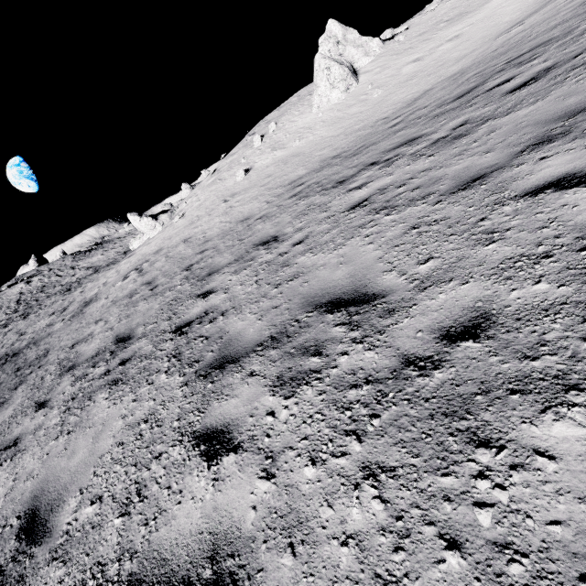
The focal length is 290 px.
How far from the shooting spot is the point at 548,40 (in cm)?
719

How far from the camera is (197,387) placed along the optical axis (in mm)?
3557

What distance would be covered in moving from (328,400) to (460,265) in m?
1.75

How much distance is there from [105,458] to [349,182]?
6.98m

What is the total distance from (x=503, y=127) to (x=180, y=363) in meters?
6.32

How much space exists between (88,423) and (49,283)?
4020 cm

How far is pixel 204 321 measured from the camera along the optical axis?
17.1 ft

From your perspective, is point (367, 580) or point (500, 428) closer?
point (367, 580)

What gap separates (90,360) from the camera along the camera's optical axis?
22.6ft

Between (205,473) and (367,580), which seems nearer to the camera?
(367,580)

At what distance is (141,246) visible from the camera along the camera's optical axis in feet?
78.2

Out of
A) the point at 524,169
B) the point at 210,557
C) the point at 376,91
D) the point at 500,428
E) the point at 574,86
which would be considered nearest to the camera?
the point at 500,428

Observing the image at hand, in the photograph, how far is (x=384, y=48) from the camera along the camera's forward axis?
58.2 feet

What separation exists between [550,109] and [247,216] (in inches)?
337

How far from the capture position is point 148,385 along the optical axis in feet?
14.2

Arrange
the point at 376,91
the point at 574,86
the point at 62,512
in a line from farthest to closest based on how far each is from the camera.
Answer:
the point at 376,91, the point at 574,86, the point at 62,512

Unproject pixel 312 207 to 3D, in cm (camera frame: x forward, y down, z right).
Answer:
(728, -213, 49)

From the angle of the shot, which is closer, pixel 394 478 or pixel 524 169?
pixel 394 478

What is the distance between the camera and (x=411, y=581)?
131cm

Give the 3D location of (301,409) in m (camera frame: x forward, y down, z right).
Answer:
(2.43, 0.97, 0.07)

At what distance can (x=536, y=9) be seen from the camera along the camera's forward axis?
10289mm

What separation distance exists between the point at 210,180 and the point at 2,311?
29.2 metres

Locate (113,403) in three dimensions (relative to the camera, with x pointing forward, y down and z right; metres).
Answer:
(4.47, 1.68, -2.75)
